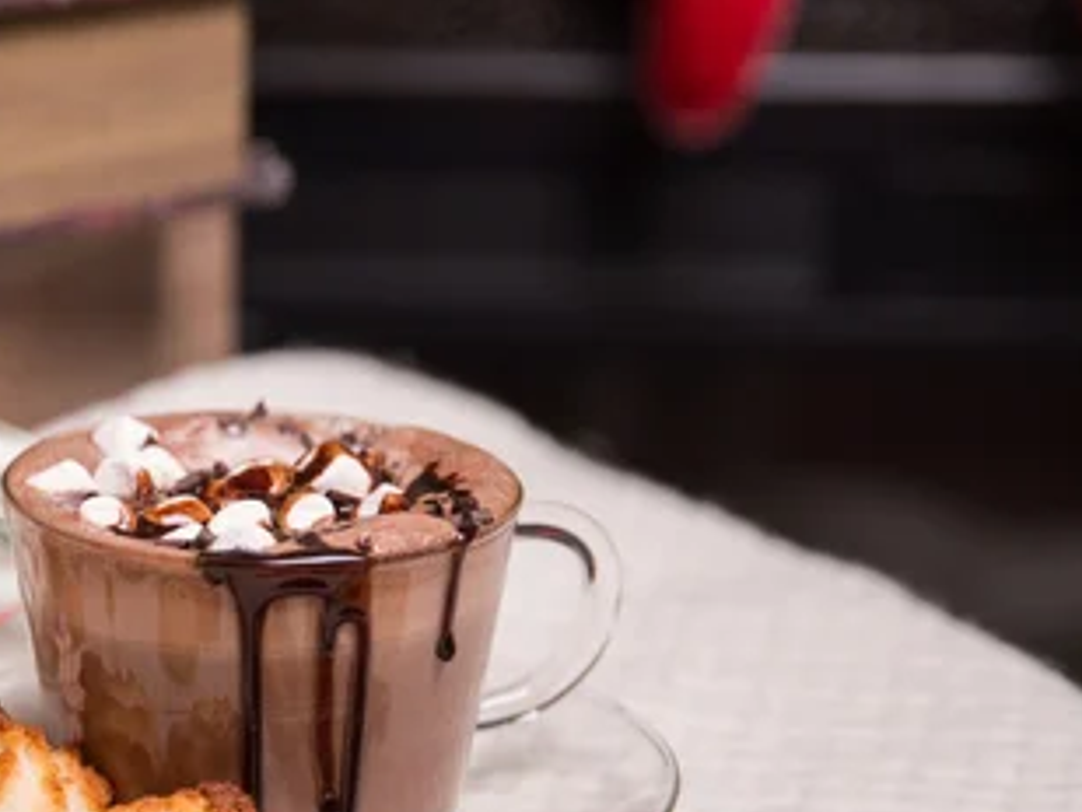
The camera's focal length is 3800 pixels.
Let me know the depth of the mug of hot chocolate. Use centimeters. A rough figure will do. approx. 68 cm
